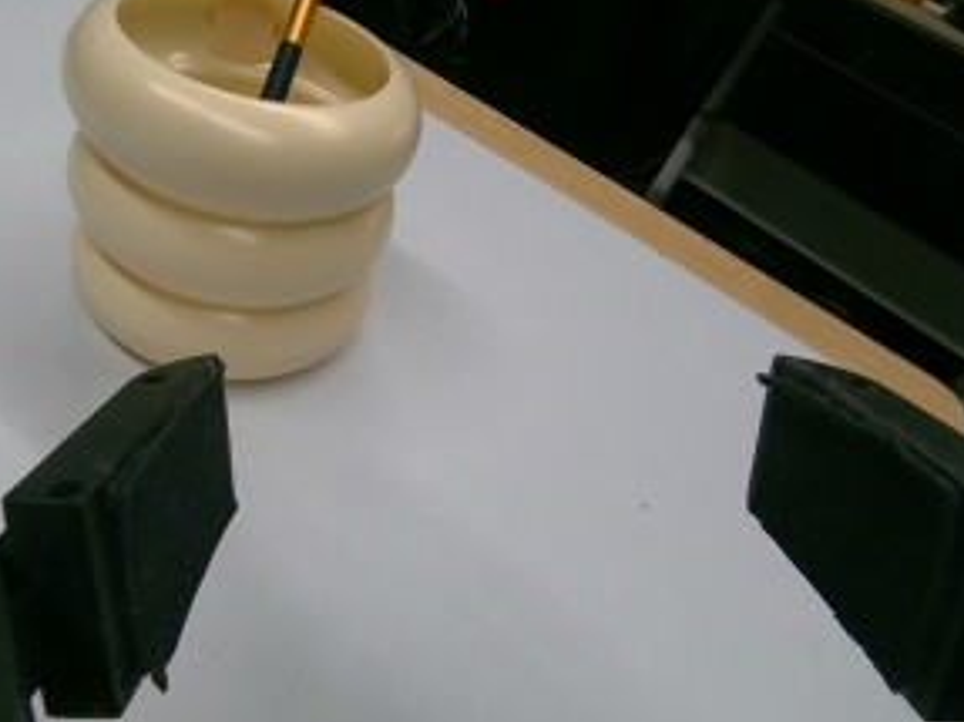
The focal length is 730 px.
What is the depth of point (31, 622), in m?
0.065
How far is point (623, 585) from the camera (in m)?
0.238
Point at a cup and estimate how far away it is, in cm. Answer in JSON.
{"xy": [230, 183], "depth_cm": 18.9}
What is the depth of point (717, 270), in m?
0.454
